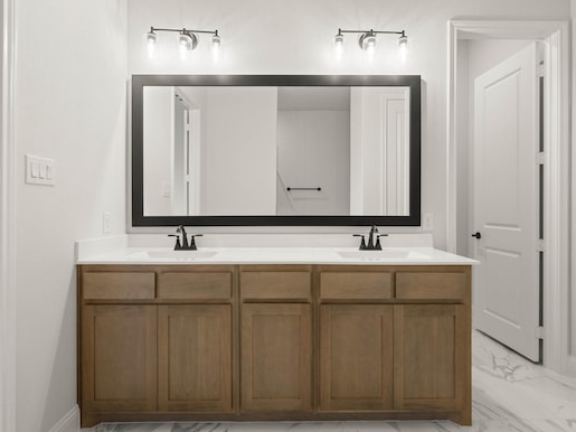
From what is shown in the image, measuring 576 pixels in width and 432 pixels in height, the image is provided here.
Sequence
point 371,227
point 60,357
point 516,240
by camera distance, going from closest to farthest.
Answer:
point 60,357, point 371,227, point 516,240

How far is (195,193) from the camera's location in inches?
102

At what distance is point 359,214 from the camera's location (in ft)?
8.55

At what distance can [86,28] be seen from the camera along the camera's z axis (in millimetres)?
2066

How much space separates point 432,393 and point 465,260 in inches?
27.3

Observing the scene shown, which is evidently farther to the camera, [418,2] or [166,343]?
[418,2]

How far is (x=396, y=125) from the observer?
261 cm

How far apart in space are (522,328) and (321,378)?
1814 mm

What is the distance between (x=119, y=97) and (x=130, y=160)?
392mm

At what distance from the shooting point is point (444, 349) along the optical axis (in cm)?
206

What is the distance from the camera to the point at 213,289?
204 cm

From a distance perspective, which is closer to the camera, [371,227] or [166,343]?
[166,343]

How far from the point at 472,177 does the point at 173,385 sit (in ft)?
10.2

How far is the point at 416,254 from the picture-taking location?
2395 mm

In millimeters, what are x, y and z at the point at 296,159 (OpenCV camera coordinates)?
(57, -365, 2590)

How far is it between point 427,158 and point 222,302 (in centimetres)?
160

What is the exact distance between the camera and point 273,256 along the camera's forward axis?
2.17 meters

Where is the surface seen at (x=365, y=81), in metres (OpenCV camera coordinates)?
(0.50, -0.87, 2.59)

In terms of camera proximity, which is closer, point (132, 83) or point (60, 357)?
point (60, 357)

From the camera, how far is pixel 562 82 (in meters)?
2.66

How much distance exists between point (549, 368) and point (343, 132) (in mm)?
2111

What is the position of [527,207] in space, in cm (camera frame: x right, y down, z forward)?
(173, -6, 292)

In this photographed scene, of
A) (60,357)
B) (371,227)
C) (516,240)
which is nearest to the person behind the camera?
(60,357)
